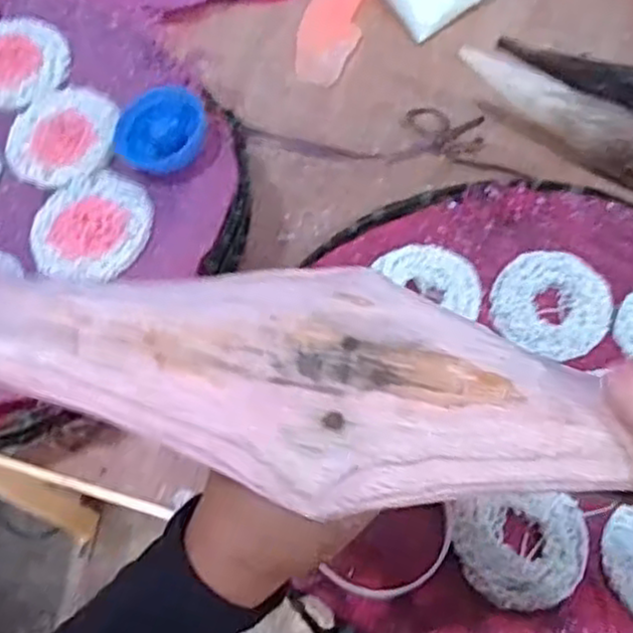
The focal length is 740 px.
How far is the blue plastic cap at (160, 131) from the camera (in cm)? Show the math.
Endpoints: (115, 131), (207, 131)
True span ≈ 6.1 cm
Apparent span = 207 − 115 = 92 px
Depth = focal length × true span ÷ apparent span = 740 × 6.1 ÷ 92 = 49.1 cm
